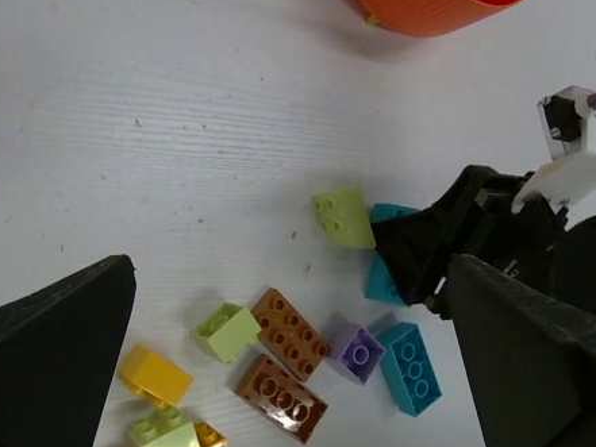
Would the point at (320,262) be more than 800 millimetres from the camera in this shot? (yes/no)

no

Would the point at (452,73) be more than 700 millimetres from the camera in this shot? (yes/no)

no

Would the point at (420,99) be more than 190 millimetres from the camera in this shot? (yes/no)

yes

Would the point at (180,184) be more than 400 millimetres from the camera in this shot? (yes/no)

no

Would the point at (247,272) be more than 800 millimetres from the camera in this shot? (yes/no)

no

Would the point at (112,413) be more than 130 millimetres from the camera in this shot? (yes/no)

yes

